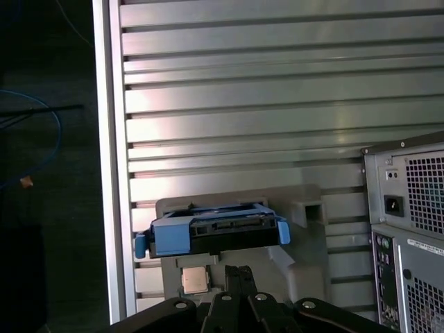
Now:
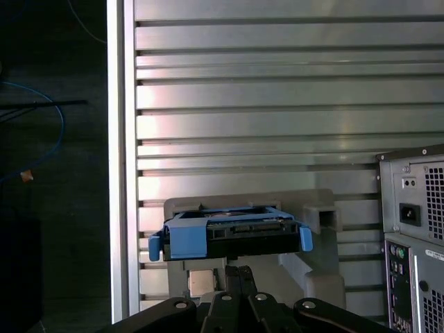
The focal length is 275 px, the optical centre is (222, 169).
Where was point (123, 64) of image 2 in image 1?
[111, 70]
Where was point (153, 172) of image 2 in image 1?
[145, 174]
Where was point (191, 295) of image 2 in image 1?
[185, 292]
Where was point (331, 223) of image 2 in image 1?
[319, 217]
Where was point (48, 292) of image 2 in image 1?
[52, 295]
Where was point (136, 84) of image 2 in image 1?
[124, 89]
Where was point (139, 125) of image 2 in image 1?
[129, 129]
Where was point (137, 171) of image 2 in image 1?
[129, 173]
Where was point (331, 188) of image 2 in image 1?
[318, 183]
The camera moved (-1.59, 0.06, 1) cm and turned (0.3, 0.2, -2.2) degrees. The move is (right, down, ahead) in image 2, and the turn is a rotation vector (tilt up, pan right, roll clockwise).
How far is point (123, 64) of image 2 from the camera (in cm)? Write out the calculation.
In image 1: (111, 70)
Lens distortion: small
Without the rotation = (111, 70) rotated by (-0.3, -0.2, 2.2) degrees = (114, 67)
Shift in x = 114 - 123 = -9 px, too small to triangulate
Estimated depth: about 36.4 cm
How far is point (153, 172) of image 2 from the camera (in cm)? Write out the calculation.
In image 1: (145, 174)
Lens distortion: small
Without the rotation = (145, 174) rotated by (-0.3, -0.2, 2.2) degrees = (144, 172)
Shift in x = 144 - 153 = -9 px, too small to triangulate
Estimated depth: about 35.7 cm
